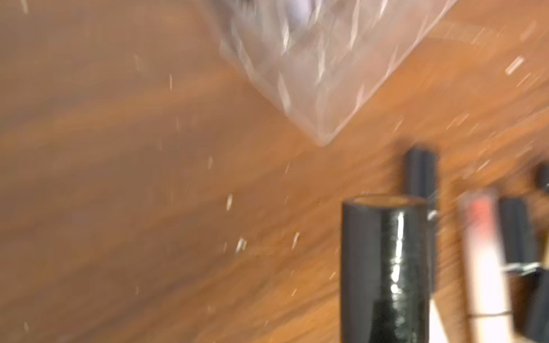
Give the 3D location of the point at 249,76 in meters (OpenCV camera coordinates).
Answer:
(-0.013, -0.054, 0.245)

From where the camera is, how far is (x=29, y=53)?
269mm

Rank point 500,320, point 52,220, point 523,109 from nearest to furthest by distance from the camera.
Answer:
point 500,320 → point 523,109 → point 52,220

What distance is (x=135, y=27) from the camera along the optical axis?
0.263 meters

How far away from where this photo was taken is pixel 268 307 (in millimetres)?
216

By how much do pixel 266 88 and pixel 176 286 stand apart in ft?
0.374

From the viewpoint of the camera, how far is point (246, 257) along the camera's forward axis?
0.223m

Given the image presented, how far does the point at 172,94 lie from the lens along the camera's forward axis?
0.250m

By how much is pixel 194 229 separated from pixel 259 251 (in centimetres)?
3.7

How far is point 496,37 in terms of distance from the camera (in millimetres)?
227

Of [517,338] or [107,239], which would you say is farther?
[107,239]

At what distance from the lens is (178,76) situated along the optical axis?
0.252 meters

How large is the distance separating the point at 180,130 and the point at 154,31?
6.3 cm

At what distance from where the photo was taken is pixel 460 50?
0.229m

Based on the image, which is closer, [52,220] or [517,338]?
[517,338]

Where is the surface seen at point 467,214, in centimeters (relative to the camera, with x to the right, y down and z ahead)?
(10.7, 2.4, 19.5)

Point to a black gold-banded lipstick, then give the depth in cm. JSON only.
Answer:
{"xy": [384, 276], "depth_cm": 7.4}

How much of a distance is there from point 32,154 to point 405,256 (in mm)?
239
